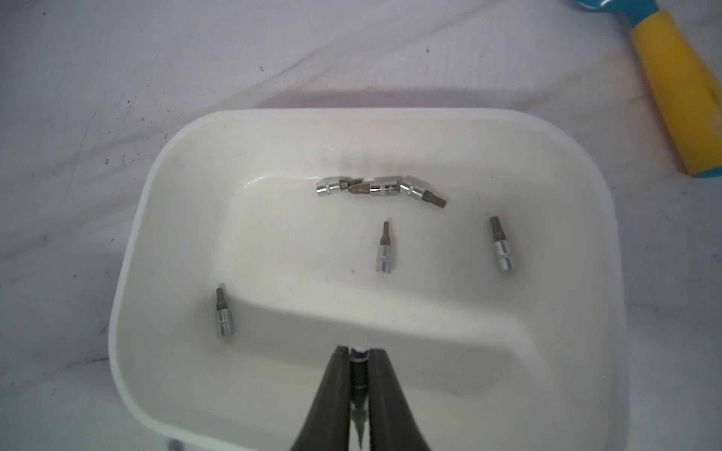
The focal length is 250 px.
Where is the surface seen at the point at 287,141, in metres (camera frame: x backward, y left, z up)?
(-0.170, 0.046, 0.050)

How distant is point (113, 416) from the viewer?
0.663ft

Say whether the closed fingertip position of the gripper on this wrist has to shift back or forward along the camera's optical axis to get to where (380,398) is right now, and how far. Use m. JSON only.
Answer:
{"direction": "back", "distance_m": 0.026}

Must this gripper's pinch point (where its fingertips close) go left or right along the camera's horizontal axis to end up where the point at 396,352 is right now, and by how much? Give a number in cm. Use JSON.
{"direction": "right", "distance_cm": 2.7}

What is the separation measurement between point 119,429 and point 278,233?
0.627 feet

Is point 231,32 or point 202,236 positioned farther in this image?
point 231,32

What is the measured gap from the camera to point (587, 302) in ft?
0.370

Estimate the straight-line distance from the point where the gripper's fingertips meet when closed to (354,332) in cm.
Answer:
8.6

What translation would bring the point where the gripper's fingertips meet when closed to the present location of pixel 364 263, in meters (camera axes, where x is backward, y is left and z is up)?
(-0.090, -0.005, 0.021)

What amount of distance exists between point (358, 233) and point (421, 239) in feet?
0.150

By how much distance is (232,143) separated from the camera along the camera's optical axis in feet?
0.573

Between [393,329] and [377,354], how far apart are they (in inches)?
3.53

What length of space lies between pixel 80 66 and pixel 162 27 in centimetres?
11.0

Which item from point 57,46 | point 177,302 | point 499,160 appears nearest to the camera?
point 499,160

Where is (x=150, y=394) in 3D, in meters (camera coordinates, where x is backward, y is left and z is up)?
(-0.135, 0.110, -0.087)

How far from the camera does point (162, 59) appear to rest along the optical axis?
0.267 m

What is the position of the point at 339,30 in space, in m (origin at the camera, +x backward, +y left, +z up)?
(-0.232, 0.016, 0.163)

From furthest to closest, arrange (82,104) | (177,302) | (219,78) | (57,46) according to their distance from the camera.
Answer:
1. (57,46)
2. (82,104)
3. (219,78)
4. (177,302)

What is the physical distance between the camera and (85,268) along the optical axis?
0.234 meters

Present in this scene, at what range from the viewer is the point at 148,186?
15.5cm

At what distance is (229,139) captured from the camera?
17.0cm

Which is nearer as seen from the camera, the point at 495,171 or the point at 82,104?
the point at 495,171

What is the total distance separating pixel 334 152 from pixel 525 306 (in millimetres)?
154

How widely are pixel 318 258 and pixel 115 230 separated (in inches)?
7.97

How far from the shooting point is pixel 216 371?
173mm

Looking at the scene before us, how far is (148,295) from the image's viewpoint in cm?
15.6

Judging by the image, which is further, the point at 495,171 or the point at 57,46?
the point at 57,46
